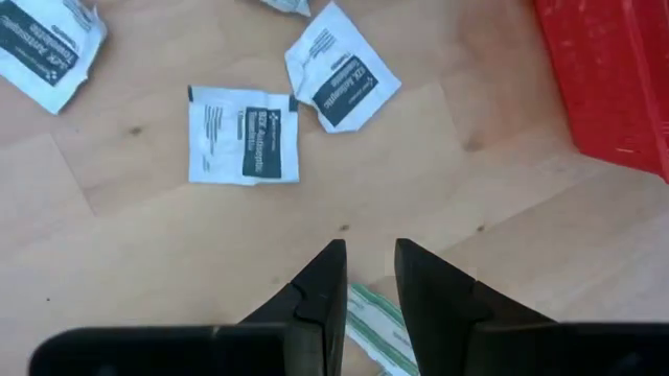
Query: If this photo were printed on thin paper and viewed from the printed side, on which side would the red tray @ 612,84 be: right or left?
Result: Right.
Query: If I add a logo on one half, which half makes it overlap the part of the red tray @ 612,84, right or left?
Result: Right.
